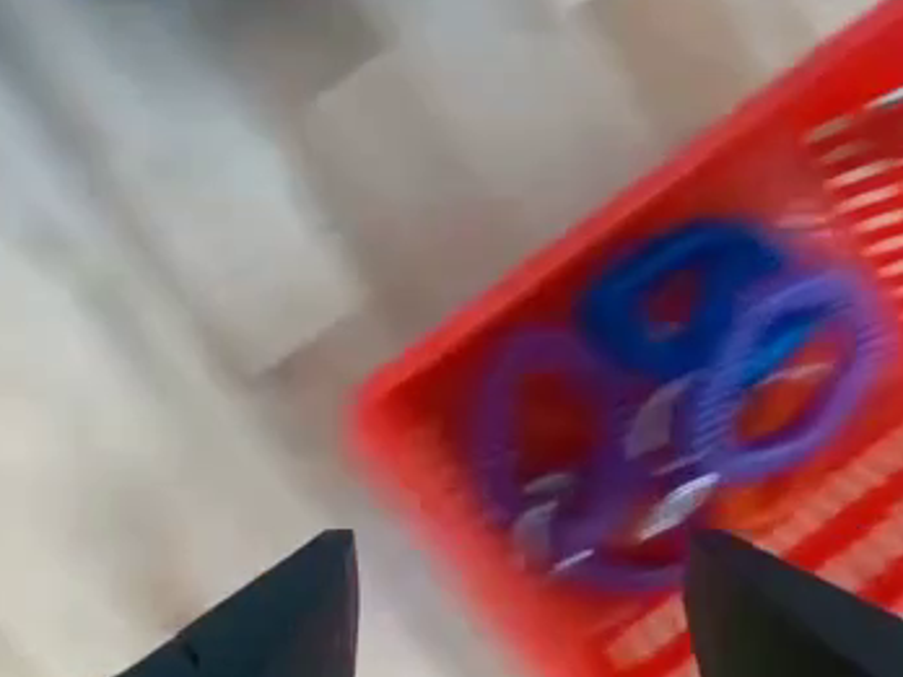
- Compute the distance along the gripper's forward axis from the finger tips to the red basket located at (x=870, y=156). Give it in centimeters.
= 12.4
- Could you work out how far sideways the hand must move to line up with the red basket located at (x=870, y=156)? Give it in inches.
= right by 3.7
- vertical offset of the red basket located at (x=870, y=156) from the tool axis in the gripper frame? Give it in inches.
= up by 1.7
